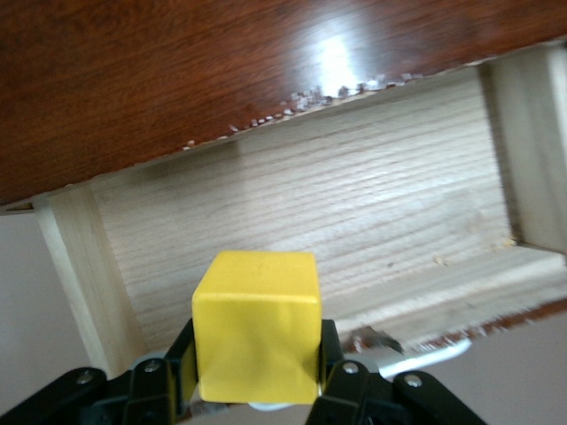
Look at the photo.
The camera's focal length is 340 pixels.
Q: I'd like to know the width of the yellow block near (257, 300). Use inches. Round it. Return JSON.
A: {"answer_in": 2}
Q: Distance of the yellow block near (257, 300) from the lens (inches)? Round it. Return JSON.
A: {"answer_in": 5}
